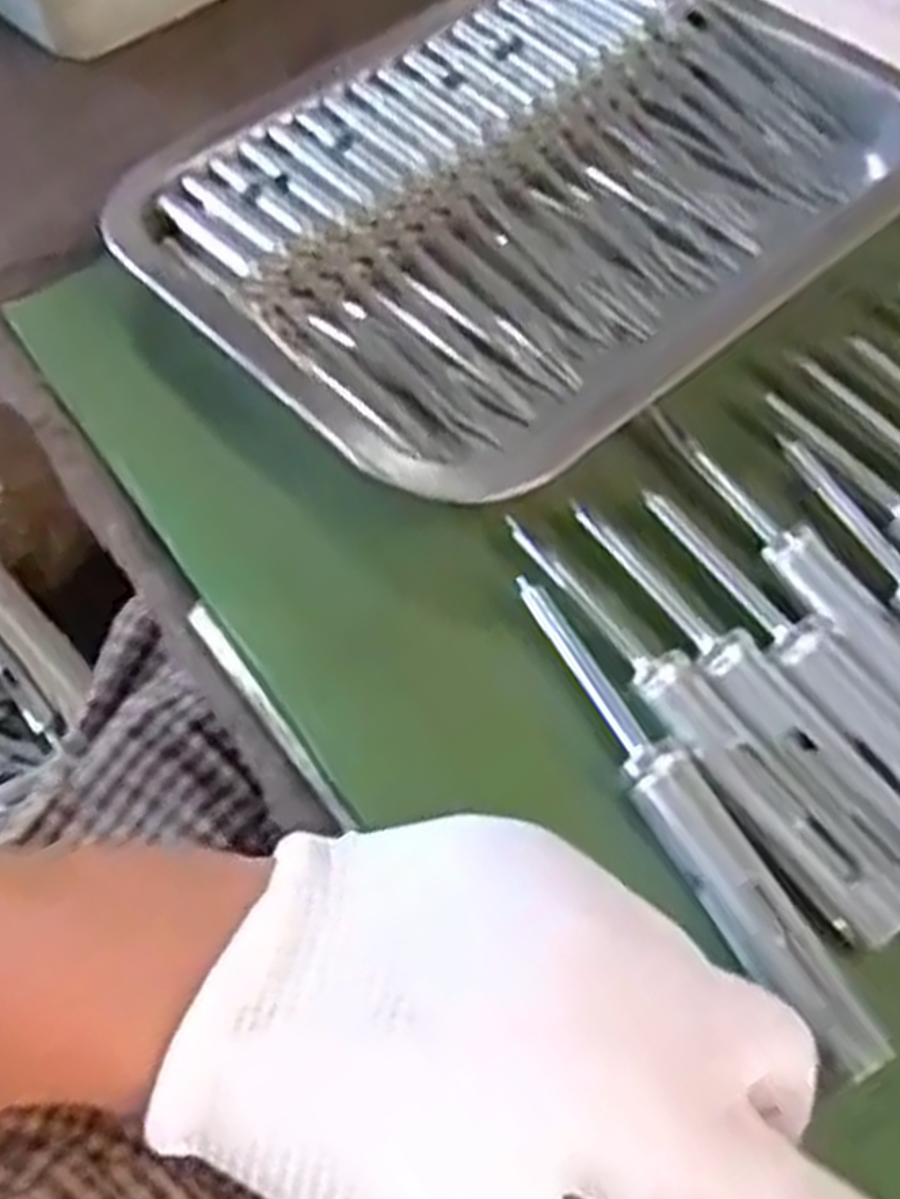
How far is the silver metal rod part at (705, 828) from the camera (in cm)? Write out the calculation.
Opposite edges: (517, 580), (868, 1076)
Real size ≈ 15.3 cm
Size in the image = √((868 - 517)² + (1076 - 580)²) = 608 px
Focal length ≈ 1300 px
Depth = focal length · real size / size in the image = 1300 · 15.3 / 608 = 32.7 cm
